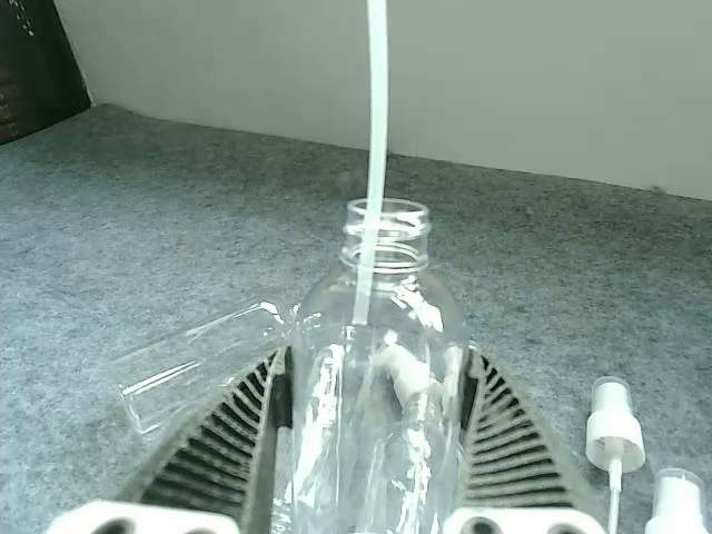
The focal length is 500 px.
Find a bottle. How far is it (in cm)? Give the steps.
Pixel: (357, 375)
Edges: (294, 366), (461, 366)
Size in pixels = 461 − 294 = 167 px
Real size ≈ 3.8 cm
Distance = focal length × real size / size in pixels = 500 × 3.8 / 167 = 11.4 cm
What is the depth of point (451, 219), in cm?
39.9
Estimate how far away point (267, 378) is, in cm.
11.0
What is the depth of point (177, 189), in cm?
47.7
